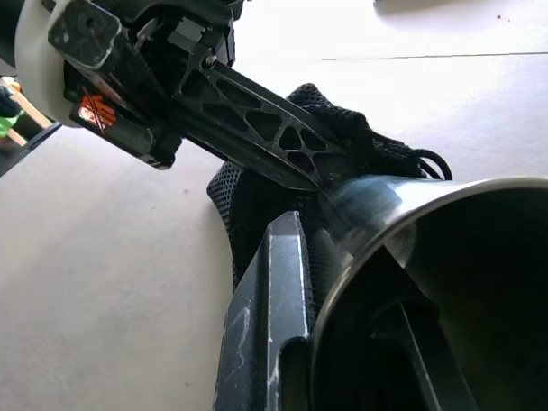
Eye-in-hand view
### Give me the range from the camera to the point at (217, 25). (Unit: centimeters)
11.9 centimeters

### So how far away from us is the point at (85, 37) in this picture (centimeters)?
9.7 centimeters

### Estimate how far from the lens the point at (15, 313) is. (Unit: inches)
9.5 inches

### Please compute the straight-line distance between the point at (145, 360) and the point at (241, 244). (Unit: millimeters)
78 millimeters

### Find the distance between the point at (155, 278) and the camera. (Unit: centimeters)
20.2 centimeters

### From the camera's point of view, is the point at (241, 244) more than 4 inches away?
yes

